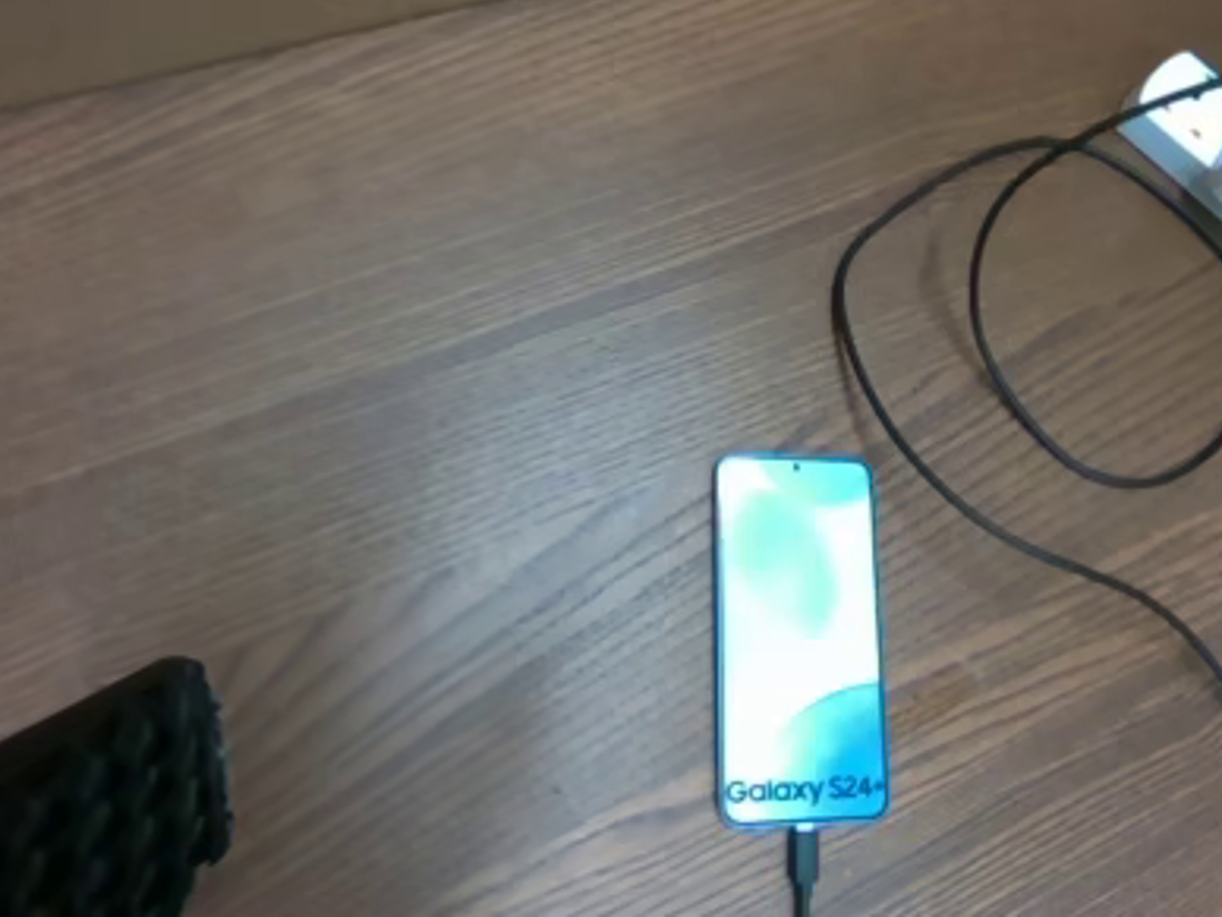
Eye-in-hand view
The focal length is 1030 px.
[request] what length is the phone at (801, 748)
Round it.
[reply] around 16 centimetres
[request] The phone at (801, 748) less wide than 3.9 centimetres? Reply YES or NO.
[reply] NO
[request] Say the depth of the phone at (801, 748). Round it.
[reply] around 44 centimetres
